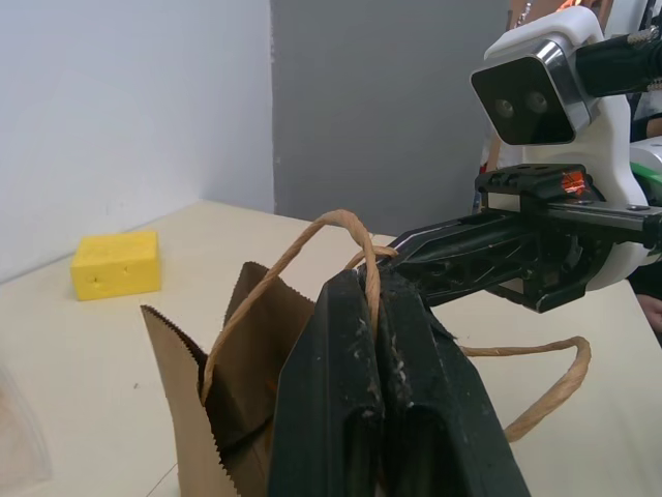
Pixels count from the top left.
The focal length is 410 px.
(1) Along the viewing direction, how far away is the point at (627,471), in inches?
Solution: It's roughly 12.4 in from the lens.
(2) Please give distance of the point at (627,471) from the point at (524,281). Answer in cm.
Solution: Around 27.2 cm, point to point.
